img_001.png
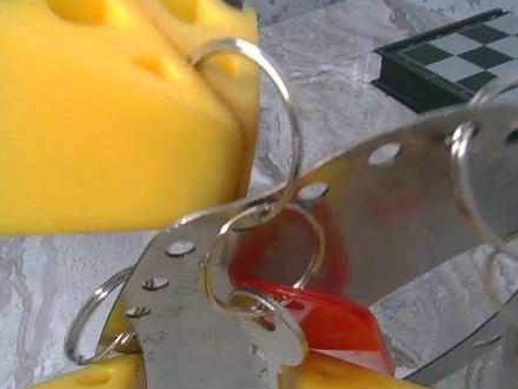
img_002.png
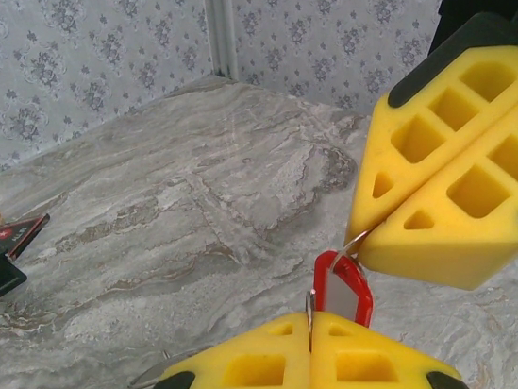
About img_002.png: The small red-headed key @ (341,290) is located 14 mm from the end effector's fingertips.
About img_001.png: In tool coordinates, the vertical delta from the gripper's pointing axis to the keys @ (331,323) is 19 mm up.
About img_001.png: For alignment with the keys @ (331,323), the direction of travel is right.
